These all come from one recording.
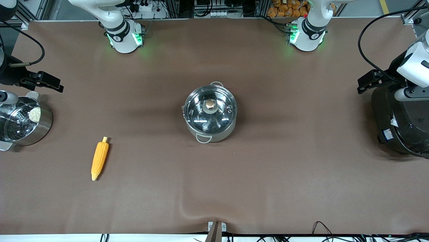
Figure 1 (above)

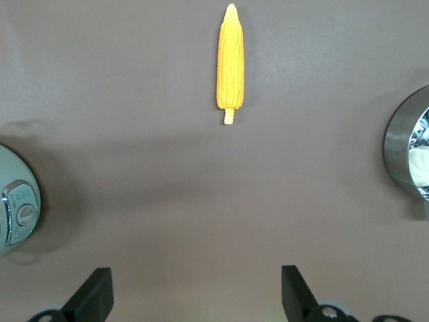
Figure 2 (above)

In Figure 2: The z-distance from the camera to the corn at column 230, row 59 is 505 millimetres.
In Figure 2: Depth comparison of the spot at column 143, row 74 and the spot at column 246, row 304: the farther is the spot at column 246, row 304.
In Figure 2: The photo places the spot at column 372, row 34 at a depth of 526 millimetres.
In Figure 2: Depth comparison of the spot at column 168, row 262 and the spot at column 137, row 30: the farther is the spot at column 168, row 262.
